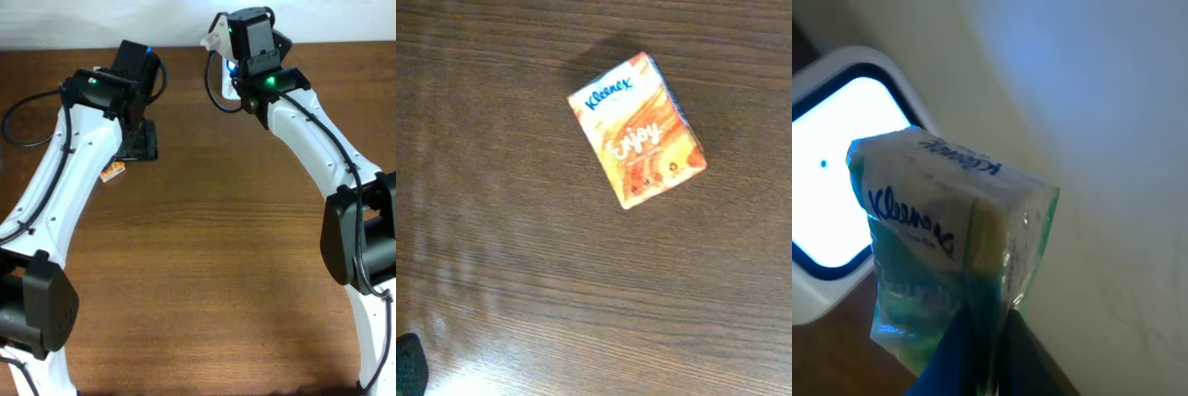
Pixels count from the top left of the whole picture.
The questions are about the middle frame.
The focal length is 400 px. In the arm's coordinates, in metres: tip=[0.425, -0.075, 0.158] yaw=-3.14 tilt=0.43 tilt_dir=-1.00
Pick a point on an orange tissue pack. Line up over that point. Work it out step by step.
Orange tissue pack: at (638, 130)
Spot straight below the gripper: (683, 242)
Offset right in the image ≈ -0.025 m
Offset up in the image ≈ 0.067 m
Image right, in the arm's axes = (cos(yaw), sin(yaw)) = (cos(-3.14), sin(-3.14)) = (-1.000, -0.002)
Image up, in the arm's axes = (-sin(yaw), cos(yaw)) = (0.002, -1.000)
Move = offset right × image right + offset up × image up = -0.025 × (-1.000, -0.002) + 0.067 × (0.002, -1.000) = (0.025, -0.067) m
Target = tip + move = (0.425, -0.075) + (0.025, -0.067) = (0.450, -0.142) m
Distance to move = √(0.025² + (-0.067)²) = 0.072 m
Lined up already (within 0.02 m)? 0.072 ≥ 0.02, so no
